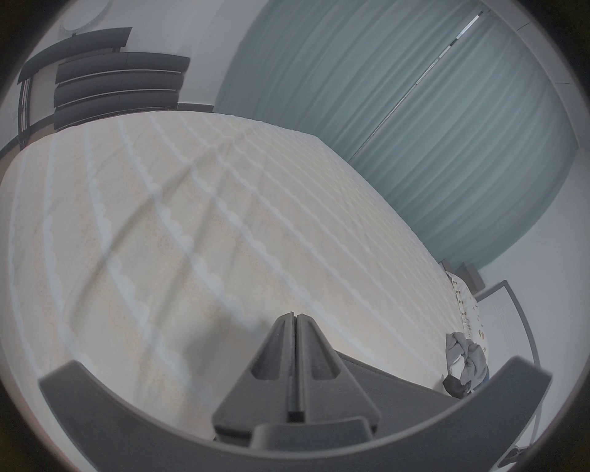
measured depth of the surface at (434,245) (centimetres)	121.6
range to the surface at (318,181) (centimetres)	47.3
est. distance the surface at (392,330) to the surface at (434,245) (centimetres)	150.3
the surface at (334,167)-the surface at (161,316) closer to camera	surface at (161,316)
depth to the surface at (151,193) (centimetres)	16.2
